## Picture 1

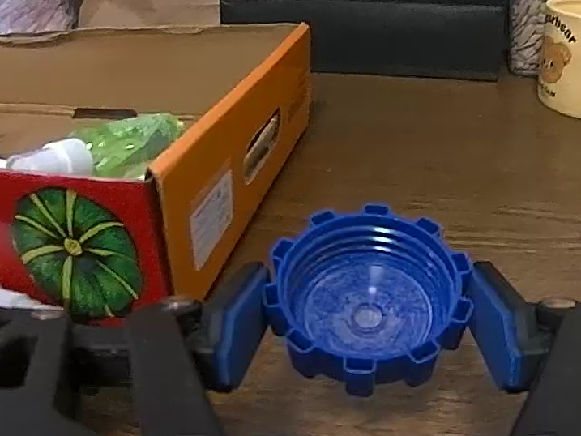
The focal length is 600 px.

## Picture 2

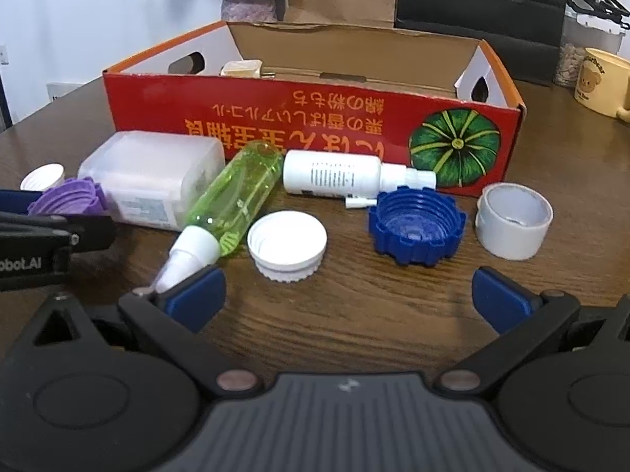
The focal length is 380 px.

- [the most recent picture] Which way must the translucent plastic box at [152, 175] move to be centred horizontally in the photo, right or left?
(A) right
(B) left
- (A) right
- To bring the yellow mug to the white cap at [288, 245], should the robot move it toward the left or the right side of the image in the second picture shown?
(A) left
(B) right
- (A) left
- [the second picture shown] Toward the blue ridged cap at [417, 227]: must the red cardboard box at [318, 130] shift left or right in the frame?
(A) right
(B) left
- (A) right
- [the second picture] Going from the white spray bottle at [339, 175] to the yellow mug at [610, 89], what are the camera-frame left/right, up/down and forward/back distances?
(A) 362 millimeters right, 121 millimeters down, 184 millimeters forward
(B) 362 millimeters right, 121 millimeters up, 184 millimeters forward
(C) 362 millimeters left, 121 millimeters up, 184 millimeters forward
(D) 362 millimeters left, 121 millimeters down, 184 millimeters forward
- (B) 362 millimeters right, 121 millimeters up, 184 millimeters forward
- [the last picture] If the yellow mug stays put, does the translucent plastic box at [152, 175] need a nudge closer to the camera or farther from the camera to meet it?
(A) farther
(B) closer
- (A) farther
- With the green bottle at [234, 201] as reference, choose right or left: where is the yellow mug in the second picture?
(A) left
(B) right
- (B) right
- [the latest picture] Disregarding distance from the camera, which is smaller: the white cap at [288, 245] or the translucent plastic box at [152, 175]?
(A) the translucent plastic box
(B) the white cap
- (B) the white cap
